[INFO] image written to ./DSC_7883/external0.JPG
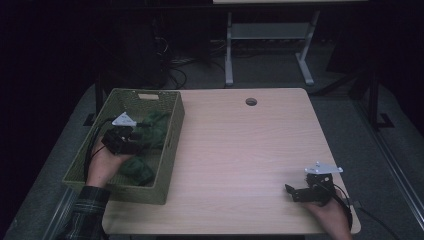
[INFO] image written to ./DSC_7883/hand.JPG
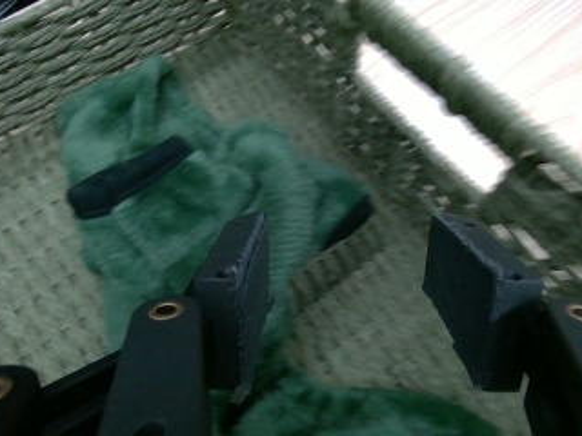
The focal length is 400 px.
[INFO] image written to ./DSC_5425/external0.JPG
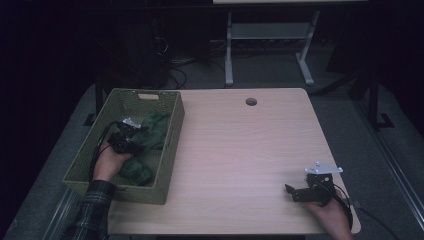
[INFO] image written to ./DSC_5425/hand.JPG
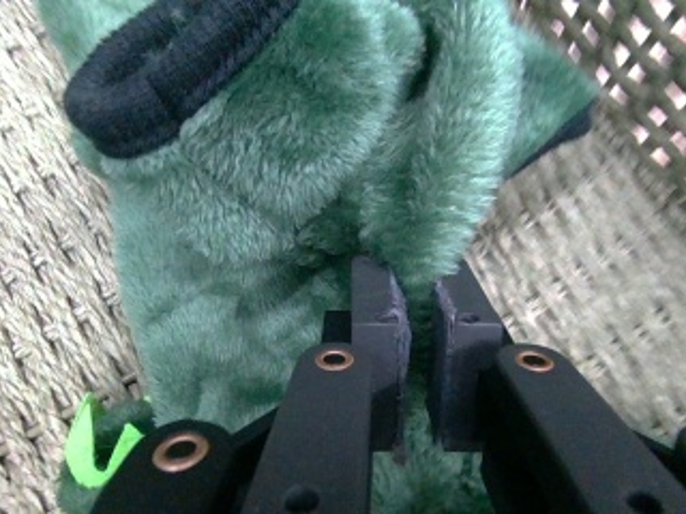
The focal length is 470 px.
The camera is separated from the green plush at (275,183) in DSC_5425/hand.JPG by 11.4 cm.
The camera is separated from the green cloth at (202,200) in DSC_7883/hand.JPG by 16.7 cm.
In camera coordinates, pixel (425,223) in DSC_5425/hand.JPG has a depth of 9.1 cm.
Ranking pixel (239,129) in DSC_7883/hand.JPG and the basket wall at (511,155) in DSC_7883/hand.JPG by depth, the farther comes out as pixel (239,129) in DSC_7883/hand.JPG.
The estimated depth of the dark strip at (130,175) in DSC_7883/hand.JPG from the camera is 16.3 cm.
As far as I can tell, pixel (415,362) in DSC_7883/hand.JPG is 19.3 cm from the camera.
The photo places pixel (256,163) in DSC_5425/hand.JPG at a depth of 11.2 cm.
